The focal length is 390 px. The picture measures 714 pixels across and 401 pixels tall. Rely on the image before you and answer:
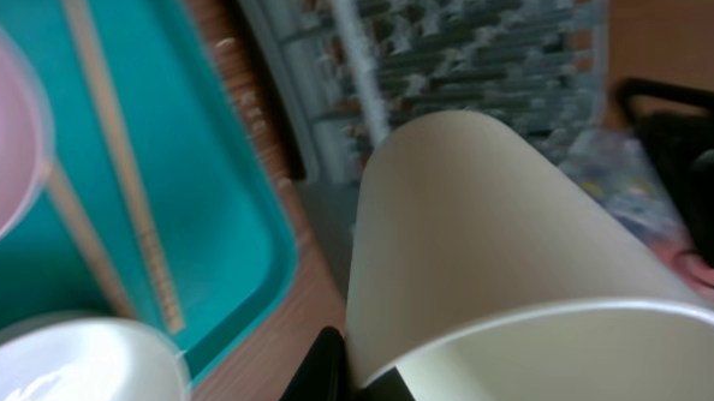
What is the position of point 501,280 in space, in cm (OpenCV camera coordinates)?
(2.3, 1.3, 6.1)

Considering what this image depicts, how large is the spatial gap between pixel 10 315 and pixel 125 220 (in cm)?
7.2

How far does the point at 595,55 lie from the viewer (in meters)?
0.556

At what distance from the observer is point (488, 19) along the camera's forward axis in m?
0.476

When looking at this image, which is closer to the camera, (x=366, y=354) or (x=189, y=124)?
(x=366, y=354)

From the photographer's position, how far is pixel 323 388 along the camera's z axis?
6.3 cm

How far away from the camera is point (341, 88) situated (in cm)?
24.3

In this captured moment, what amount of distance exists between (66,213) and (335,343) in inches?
7.87

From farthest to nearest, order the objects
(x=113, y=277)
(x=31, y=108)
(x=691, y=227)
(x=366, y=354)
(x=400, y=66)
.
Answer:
(x=400, y=66) → (x=113, y=277) → (x=691, y=227) → (x=31, y=108) → (x=366, y=354)

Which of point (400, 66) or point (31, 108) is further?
point (400, 66)

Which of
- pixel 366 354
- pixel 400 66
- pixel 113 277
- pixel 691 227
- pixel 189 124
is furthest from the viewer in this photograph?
pixel 400 66

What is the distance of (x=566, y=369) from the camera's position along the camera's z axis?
9.9 centimetres

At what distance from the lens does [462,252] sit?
0.225 feet

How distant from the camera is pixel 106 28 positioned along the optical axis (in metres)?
0.211

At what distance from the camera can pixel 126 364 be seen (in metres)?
0.231

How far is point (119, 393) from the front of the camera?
23.4cm

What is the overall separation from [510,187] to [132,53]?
0.754ft

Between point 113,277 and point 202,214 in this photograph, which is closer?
point 113,277

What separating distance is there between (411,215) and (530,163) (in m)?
0.030

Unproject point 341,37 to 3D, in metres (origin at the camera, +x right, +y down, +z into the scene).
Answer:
(-0.008, -0.088, 0.211)

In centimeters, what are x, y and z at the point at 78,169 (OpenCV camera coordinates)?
(-15.3, -1.7, 21.0)

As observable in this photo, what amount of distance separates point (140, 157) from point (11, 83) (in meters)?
0.081

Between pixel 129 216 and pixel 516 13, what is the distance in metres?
0.515
